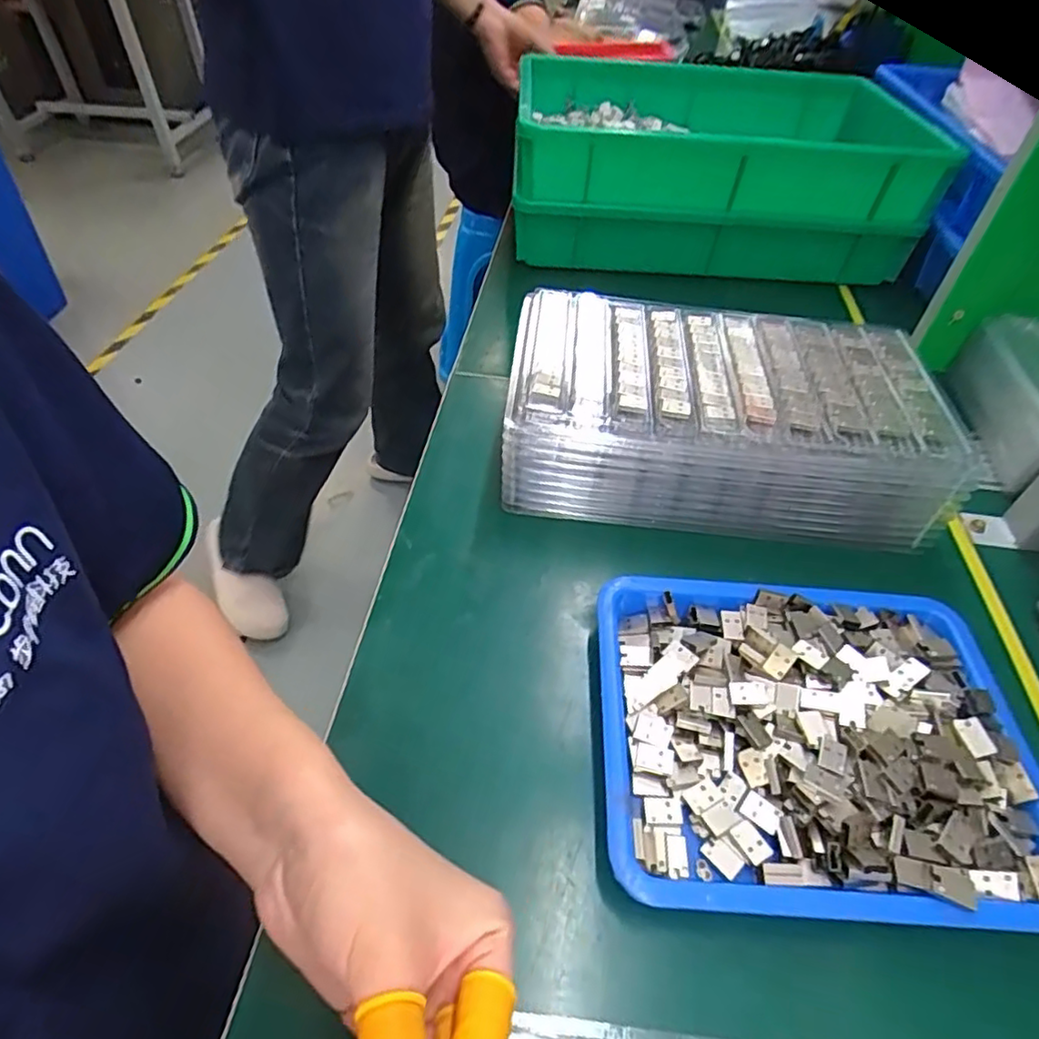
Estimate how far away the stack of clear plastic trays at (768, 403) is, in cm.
46.5
